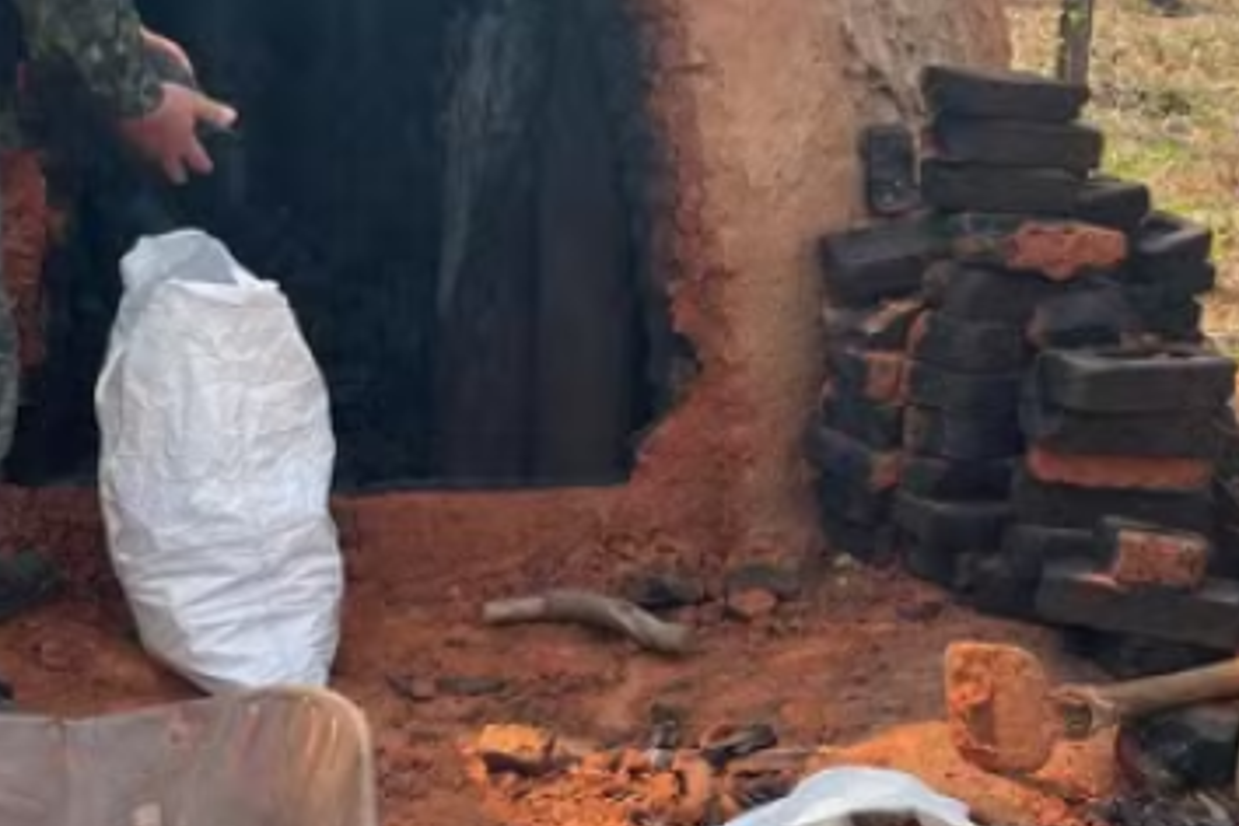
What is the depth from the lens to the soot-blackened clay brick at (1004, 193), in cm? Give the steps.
Edges: (920, 185), (1079, 195)
Real size across the line of sight ~ 31.4 cm
Apparent size = sqrt((1079 - 920)**2 + (195 - 185)**2) = 159 px
Focal length ~ 1980 px
Depth = focal length * real size / apparent size = 1980 * 31.4 / 159 = 391.0 cm
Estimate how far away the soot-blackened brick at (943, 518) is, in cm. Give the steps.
Edges: (893, 513), (1004, 526)
Real size across the line of sight ~ 22.0 cm
Apparent size = sqrt((1004 - 893)**2 + (526 - 513)**2) = 112 px
Depth = focal length * real size / apparent size = 1980 * 22.0 / 112 = 388.9 cm
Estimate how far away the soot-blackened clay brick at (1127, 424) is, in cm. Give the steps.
Edges: (1023, 425), (1229, 430)
Real size across the line of sight ~ 38.1 cm
Apparent size = sqrt((1229 - 1023)**2 + (430 - 425)**2) = 206 px
Depth = focal length * real size / apparent size = 1980 * 38.1 / 206 = 366.2 cm
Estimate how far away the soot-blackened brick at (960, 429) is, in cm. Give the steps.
Edges: (902, 430), (1018, 437)
Real size across the line of sight ~ 22.7 cm
Apparent size = sqrt((1018 - 902)**2 + (437 - 430)**2) = 116 px
Depth = focal length * real size / apparent size = 1980 * 22.7 / 116 = 387.5 cm
